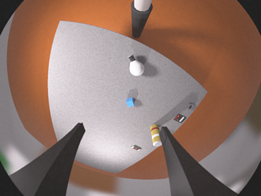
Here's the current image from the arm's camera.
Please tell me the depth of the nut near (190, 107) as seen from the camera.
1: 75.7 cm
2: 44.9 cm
2

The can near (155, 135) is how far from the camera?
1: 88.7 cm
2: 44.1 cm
2

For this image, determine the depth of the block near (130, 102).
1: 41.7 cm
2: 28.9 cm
1

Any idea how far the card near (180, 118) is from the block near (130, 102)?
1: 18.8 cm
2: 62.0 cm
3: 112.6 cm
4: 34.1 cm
4

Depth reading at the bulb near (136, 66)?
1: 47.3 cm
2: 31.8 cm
2

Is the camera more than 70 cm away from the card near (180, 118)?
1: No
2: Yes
1

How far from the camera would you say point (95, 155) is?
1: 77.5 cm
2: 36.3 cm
1

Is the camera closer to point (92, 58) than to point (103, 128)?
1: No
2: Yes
2

